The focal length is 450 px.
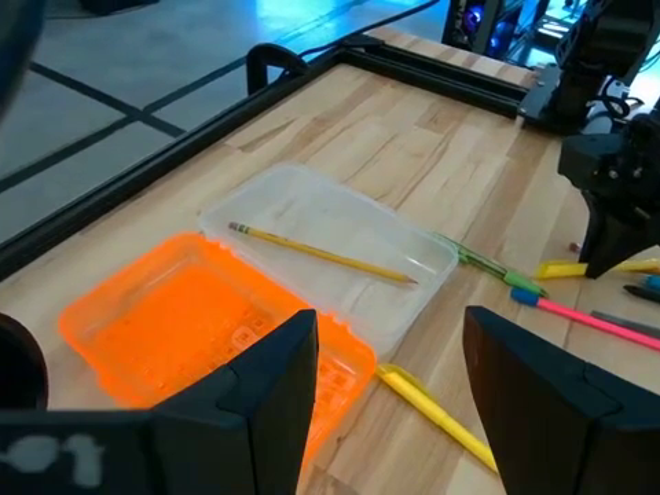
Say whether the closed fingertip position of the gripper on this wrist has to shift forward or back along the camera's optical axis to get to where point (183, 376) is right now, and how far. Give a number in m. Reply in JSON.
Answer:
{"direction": "forward", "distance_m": 0.232}

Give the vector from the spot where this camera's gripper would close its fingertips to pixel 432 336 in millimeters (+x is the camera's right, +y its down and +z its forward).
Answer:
(72, 56, 269)

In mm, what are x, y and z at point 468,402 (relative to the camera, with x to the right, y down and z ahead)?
(107, 119, 336)

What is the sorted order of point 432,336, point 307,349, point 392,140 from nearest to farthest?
point 307,349
point 432,336
point 392,140

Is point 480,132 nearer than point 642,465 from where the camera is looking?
No

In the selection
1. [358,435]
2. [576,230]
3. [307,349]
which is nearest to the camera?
[307,349]

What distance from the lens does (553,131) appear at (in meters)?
0.61

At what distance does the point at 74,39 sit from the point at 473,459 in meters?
3.32

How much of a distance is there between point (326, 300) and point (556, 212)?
296 millimetres

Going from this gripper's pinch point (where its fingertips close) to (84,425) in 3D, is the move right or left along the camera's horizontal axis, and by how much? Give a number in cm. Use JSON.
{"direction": "left", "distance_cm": 3.6}

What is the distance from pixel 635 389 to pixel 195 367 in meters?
0.33

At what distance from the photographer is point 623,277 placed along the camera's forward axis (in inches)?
17.04

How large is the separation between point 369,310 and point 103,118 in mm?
2213

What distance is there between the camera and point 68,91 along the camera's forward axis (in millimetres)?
2353

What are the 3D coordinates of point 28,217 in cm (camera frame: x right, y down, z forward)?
(-111.4, -10.9, 169.9)

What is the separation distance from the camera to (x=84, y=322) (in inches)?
13.93

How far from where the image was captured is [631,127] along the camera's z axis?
356mm

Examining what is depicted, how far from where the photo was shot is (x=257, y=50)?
67.3 centimetres

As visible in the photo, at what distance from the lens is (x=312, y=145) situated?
1.875ft

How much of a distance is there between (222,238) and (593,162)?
33.6 cm

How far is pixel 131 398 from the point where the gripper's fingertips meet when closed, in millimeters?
266

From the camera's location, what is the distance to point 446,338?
375 mm

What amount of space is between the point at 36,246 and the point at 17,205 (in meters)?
1.62

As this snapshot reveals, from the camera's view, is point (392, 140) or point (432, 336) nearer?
point (432, 336)

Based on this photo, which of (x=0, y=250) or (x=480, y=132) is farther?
(x=480, y=132)

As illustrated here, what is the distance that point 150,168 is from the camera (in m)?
0.50

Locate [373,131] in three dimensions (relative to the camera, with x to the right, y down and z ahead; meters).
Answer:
(0.059, -0.157, 0.602)
